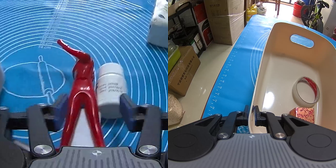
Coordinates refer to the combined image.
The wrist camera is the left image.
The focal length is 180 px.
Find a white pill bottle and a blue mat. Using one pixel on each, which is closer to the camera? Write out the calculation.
White pill bottle: at (110, 87), depth ~ 20.2 cm
Blue mat: at (122, 13), depth ~ 37.6 cm
Depths: 20.2 < 37.6
Closer to the camera: white pill bottle
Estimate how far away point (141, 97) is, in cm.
23.5
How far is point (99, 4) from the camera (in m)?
0.398
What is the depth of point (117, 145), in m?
0.188
